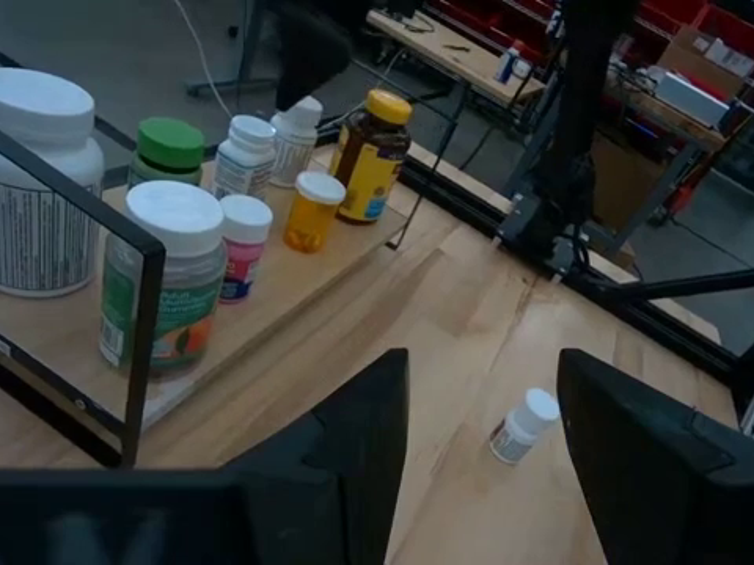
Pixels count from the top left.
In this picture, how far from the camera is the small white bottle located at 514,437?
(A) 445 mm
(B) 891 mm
(A) 445 mm
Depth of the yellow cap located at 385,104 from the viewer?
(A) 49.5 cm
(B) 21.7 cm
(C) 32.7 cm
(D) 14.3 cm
(A) 49.5 cm
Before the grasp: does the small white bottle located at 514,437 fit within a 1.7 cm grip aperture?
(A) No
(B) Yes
(A) No
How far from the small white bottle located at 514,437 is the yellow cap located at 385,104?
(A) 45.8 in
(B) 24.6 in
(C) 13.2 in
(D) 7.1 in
(C) 13.2 in
